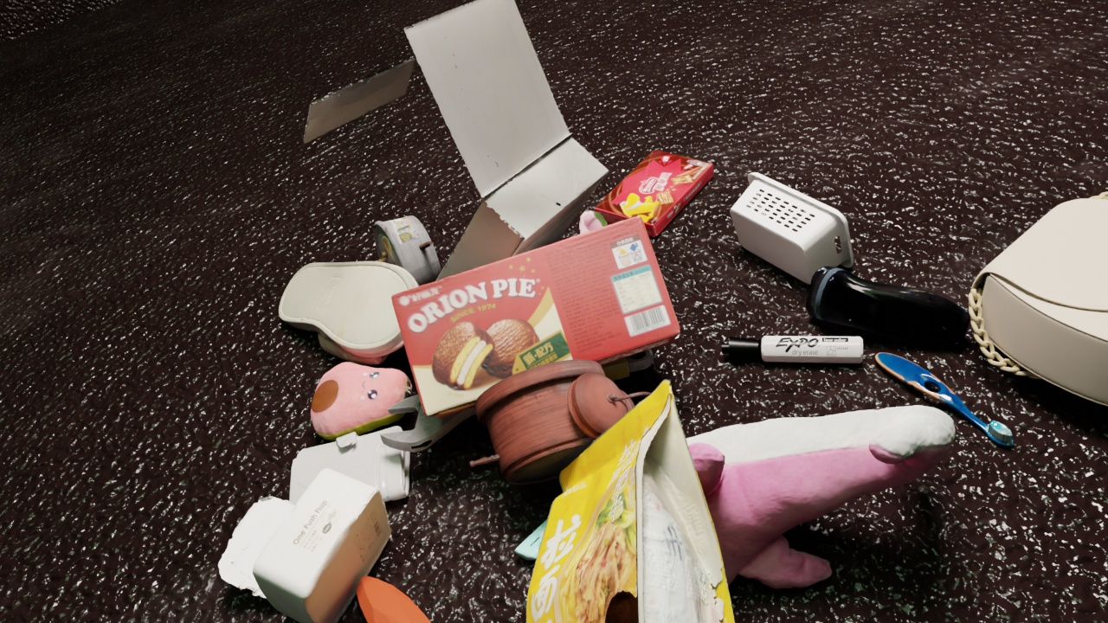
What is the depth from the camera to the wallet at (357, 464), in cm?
75.8
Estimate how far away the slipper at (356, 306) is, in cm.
90.4
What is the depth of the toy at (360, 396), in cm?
81.3
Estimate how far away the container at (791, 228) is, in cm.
82.7
